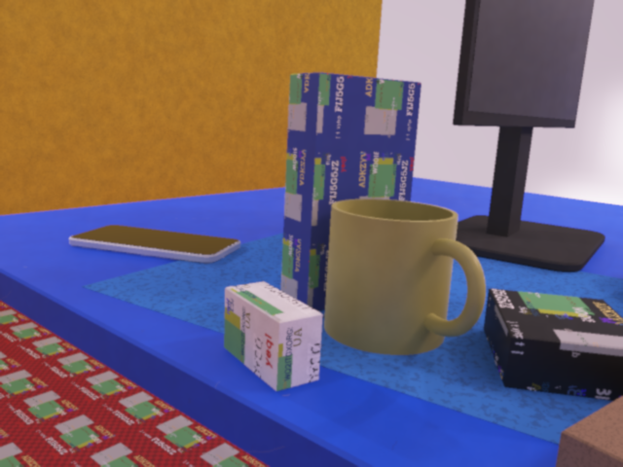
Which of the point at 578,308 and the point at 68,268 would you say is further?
the point at 68,268

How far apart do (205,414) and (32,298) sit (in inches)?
8.18

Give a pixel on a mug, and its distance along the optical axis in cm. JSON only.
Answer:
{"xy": [396, 276], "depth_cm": 33.0}

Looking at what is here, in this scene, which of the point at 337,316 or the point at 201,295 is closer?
the point at 337,316

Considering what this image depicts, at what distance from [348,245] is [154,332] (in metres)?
0.135

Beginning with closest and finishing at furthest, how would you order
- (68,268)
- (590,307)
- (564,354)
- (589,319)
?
(564,354) < (589,319) < (590,307) < (68,268)

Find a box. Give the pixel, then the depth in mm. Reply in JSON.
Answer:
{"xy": [340, 163], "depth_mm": 391}

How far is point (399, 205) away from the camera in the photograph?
0.399 metres

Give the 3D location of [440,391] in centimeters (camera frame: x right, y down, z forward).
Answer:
(6.9, 8.4, 29.9)

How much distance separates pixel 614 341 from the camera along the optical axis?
299 mm

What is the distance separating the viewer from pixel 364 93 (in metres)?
0.389

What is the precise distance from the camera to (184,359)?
1.052ft

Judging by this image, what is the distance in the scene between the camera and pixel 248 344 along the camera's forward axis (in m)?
0.310

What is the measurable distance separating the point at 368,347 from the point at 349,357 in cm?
1.5

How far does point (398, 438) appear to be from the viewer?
254 mm

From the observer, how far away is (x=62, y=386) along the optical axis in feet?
5.969

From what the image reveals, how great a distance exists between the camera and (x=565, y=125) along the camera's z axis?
783 millimetres

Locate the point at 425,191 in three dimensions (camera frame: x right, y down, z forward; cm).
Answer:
(22.4, -8.3, 109.7)

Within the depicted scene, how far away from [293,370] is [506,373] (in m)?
0.117
